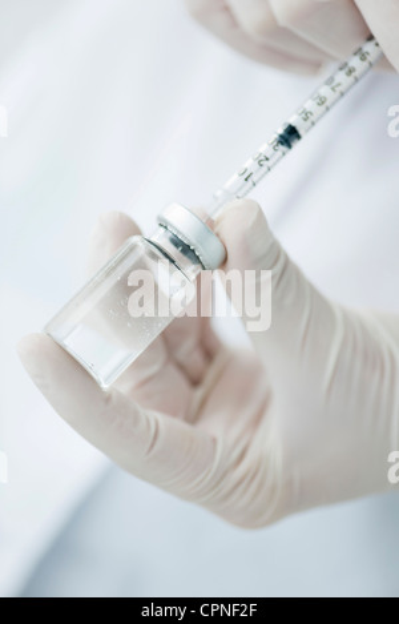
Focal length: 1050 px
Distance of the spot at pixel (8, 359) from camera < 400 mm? Yes
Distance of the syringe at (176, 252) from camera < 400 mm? Yes
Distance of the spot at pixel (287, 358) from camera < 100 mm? No
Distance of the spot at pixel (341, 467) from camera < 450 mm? Yes
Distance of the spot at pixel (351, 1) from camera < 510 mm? Yes
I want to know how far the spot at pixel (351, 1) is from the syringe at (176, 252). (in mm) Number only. 68
